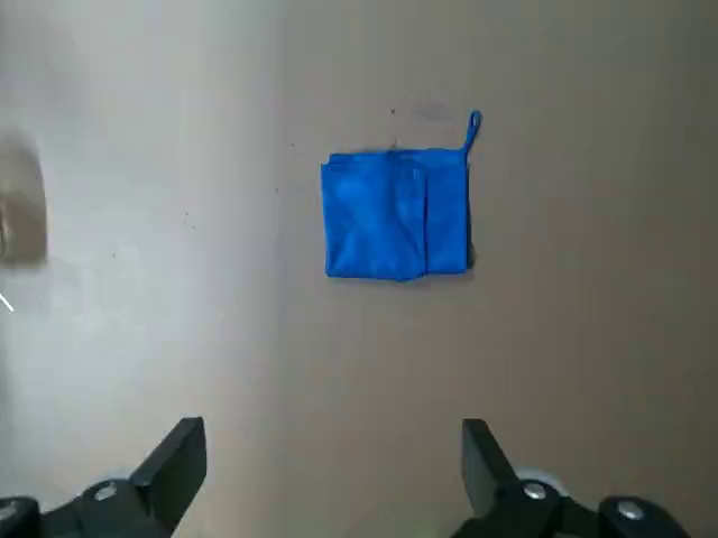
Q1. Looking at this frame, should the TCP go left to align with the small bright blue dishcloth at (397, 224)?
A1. No.

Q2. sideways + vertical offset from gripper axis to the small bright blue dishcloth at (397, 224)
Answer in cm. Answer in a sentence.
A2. The alignment correction needed for the small bright blue dishcloth at (397, 224) in the end effector's frame is 5.1 cm to the right and 6.7 cm up.

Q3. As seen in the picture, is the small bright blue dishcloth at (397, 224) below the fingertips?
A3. No.

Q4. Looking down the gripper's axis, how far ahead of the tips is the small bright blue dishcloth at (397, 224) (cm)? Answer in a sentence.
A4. Projected onto the approach axis, the distance from the fingertips to the small bright blue dishcloth at (397, 224) comes to 36.4 cm.

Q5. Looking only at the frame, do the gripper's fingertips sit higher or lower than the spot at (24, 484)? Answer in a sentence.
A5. The gripper's fingertips are higher in the frame.

